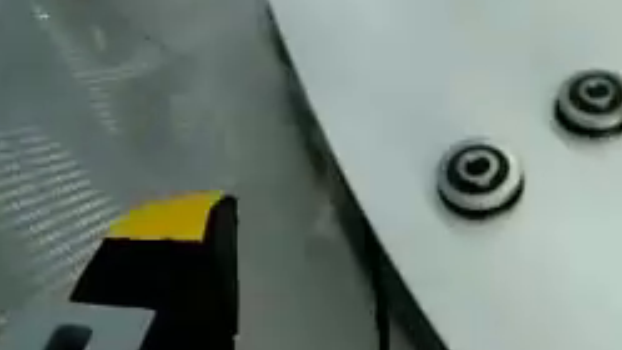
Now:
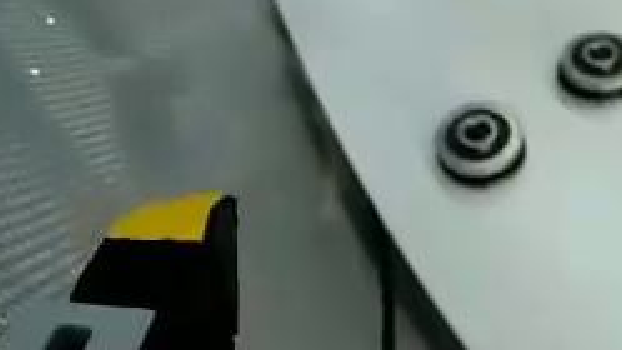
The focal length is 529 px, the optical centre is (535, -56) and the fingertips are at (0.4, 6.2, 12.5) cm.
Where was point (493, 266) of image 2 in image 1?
[492, 297]
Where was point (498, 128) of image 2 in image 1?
[497, 164]
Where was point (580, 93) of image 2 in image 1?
[577, 130]
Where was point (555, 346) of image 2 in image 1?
out of view
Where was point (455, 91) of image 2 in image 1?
[455, 125]
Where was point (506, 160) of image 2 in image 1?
[505, 194]
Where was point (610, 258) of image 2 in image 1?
[607, 291]
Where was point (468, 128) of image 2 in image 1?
[468, 163]
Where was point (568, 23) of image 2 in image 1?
[566, 59]
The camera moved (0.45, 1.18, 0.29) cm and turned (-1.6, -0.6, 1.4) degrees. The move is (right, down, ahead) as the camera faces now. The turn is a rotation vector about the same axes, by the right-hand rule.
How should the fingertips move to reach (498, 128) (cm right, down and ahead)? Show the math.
In image 1: (497, 164)
Lens distortion: too large to triangulate
Estimated depth ≈ 23.1 cm
Right of the camera ≈ -1.7 cm
Down from the camera ≈ 8.4 cm
Offset = (right, down, depth) − fingertips = (-1.7, 8.4, 23.1) − (0.4, 6.2, 12.5) = (-2.1, 2.2, 10.6) cm
Would the fingertips close on that exact spot? no
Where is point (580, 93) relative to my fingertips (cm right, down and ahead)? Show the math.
In image 1: (577, 130)
Lens distortion: too large to triangulate
Estimated depth ≈ 26.3 cm
Right of the camera ≈ 2.3 cm
Down from the camera ≈ 7.7 cm
Offset = (right, down, depth) − fingertips = (2.3, 7.7, 26.3) − (0.4, 6.2, 12.5) = (1.9, 1.5, 13.8) cm
Would the fingertips close on that exact spot? no
